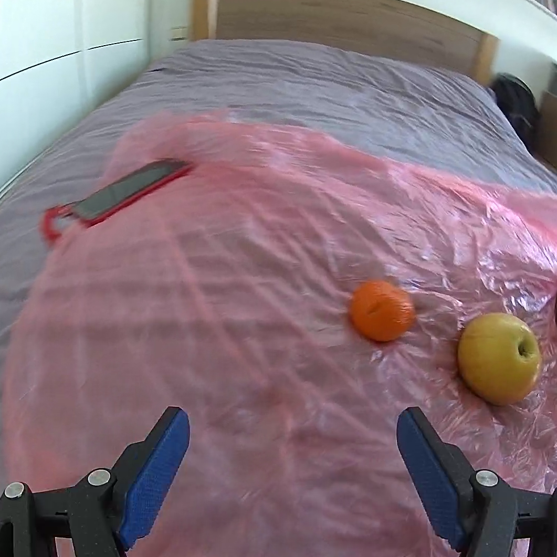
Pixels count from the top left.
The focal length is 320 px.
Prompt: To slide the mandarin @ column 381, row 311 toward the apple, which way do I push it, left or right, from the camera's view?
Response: right

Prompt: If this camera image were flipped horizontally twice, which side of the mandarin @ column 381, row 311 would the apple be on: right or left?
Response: right

